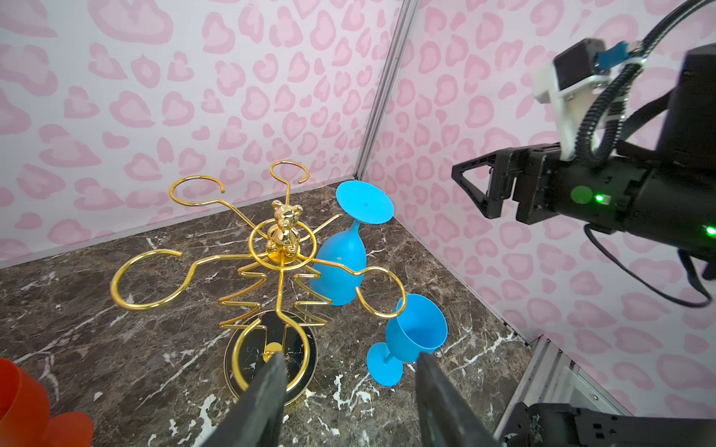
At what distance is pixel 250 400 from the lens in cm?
6.9

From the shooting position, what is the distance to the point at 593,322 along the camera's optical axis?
0.569m

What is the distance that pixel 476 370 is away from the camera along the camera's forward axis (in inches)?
20.99

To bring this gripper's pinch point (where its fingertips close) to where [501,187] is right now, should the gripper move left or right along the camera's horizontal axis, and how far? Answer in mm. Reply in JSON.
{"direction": "right", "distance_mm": 147}

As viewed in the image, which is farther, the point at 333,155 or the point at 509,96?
the point at 333,155

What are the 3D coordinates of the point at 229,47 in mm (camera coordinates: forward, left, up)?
(489, 236, 323)

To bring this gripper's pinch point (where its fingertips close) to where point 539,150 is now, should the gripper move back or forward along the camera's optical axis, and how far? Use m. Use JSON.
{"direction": "forward", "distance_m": 0.141}

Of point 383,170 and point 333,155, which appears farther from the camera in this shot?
point 383,170

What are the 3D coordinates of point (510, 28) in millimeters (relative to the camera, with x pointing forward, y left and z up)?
(542, -348, 395)

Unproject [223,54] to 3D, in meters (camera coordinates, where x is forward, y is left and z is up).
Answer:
(0.492, 0.248, 0.310)

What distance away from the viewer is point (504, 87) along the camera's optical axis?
57.8cm

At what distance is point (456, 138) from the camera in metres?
0.693

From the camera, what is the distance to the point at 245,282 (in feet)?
1.752

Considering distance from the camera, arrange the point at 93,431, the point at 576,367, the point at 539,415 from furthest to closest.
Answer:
the point at 576,367 → the point at 539,415 → the point at 93,431

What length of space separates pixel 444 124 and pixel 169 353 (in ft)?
2.580

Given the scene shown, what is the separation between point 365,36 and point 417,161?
0.355m

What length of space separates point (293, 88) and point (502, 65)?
49.1cm

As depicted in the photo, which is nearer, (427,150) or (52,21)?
(52,21)

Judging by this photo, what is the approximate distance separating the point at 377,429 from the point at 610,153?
0.462 m

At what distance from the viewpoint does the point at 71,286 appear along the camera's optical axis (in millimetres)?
445

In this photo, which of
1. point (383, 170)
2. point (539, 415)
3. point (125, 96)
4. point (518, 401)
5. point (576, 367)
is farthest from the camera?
point (383, 170)

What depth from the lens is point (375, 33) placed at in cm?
66.9

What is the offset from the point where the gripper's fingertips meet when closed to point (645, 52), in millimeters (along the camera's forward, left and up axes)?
(79, -205, 162)

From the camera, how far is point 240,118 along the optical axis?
584mm

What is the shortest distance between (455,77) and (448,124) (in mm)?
109

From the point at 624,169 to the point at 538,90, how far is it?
0.094m

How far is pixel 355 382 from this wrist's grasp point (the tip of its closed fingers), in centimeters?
42.3
